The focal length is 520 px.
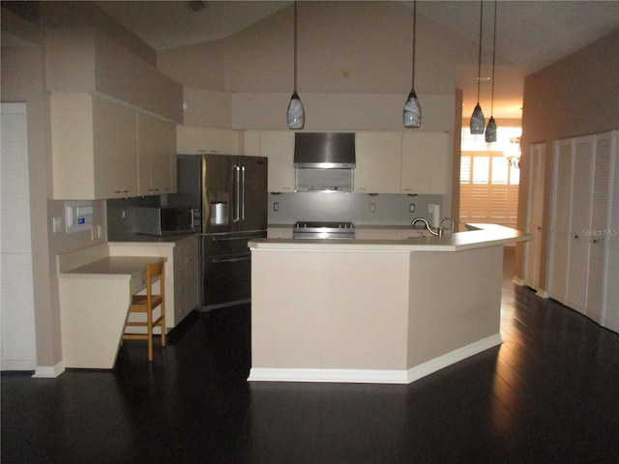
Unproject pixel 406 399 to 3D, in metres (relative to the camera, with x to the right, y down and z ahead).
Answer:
(0.67, 1.15, 3.53)

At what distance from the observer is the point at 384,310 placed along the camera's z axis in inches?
150

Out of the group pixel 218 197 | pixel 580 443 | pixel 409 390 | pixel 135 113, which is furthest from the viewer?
pixel 218 197

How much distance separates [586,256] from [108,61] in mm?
5165

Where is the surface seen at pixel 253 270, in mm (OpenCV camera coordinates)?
(-412, 283, 3812)

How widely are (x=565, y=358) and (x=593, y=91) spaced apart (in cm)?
291

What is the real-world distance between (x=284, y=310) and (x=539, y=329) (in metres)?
2.95

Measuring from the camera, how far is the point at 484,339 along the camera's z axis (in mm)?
4609

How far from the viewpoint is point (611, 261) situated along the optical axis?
17.1ft

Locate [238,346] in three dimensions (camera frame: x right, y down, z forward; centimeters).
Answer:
(-64, 104, 467)

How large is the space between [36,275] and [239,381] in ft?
5.61

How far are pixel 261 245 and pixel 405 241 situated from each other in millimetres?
1070

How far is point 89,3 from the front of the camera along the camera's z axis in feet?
14.9

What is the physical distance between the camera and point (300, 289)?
12.5 ft

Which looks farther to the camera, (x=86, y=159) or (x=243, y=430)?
(x=86, y=159)

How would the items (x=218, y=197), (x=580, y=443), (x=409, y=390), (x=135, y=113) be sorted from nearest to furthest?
(x=580, y=443) < (x=409, y=390) < (x=135, y=113) < (x=218, y=197)

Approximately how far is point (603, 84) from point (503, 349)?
294 centimetres

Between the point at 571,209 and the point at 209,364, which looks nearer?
the point at 209,364

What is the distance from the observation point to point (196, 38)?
6148 mm

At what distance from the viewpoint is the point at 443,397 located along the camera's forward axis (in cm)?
356

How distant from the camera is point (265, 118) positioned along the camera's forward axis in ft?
21.5

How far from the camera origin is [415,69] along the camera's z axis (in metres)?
6.68

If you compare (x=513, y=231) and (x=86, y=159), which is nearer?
(x=86, y=159)
